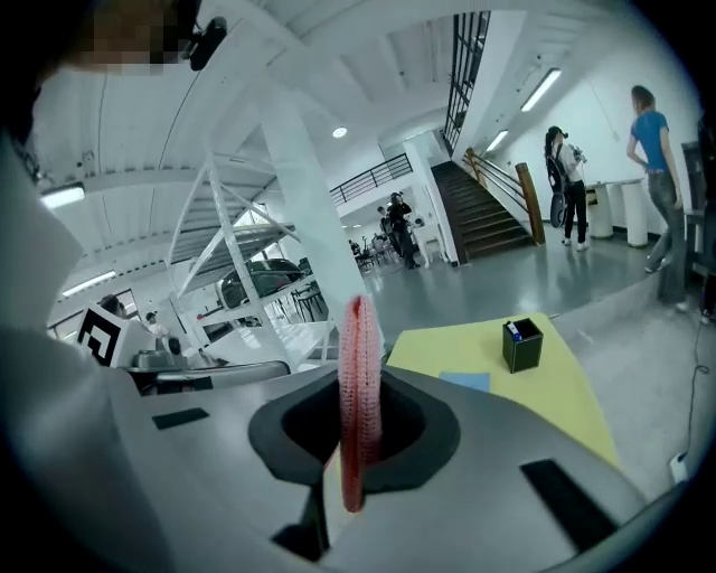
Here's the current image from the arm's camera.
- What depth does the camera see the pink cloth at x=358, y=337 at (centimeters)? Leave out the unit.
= 8.7
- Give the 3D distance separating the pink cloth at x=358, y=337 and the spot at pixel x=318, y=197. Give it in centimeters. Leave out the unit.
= 114.2
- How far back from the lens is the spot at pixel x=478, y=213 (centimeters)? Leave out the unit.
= 284.9
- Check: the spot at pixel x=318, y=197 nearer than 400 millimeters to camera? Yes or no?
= no
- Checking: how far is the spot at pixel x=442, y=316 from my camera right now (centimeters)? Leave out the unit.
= 149.4
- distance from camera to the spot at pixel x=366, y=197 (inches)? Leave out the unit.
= 240.9
